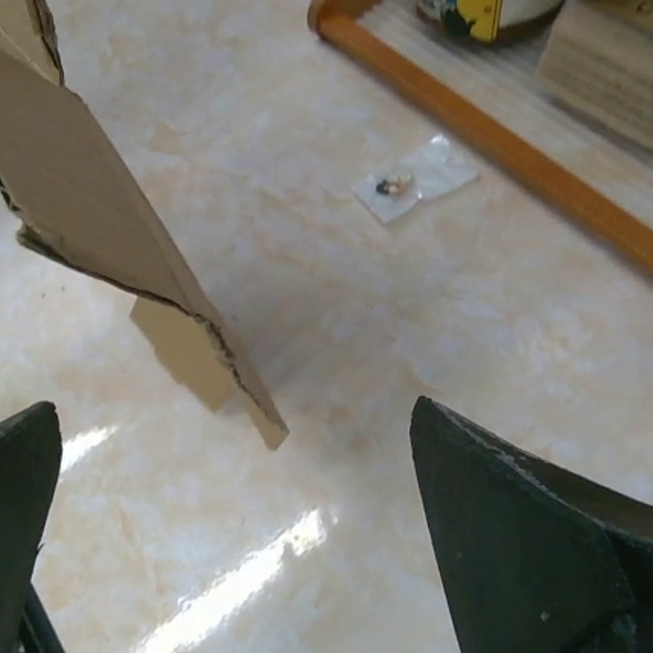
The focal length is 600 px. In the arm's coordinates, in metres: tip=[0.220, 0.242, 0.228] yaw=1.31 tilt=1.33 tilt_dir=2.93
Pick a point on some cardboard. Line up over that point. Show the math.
Cardboard: pixel (643, 54)
Going straight down, the gripper lands at: (304, 532)
Offset right in the image ≈ 0.212 m
Offset up in the image ≈ 0.250 m
Image right, in the arm's axes = (cos(yaw), sin(yaw)) = (cos(1.31), sin(1.31)) = (0.258, 0.966)
Image up, in the arm's axes = (-sin(yaw), cos(yaw)) = (-0.966, 0.258)
Move = offset right × image right + offset up × image up = 0.212 × (0.258, 0.966) + 0.250 × (-0.966, 0.258) = (-0.187, 0.269) m
New position = tip + move = (0.220, 0.242) + (-0.187, 0.269) = (0.033, 0.511) m
Length of the move = √((-0.187)² + 0.269²) = 0.328 m
Lined up before the move (within 0.02 m)? 0.328 ≥ 0.02, so no
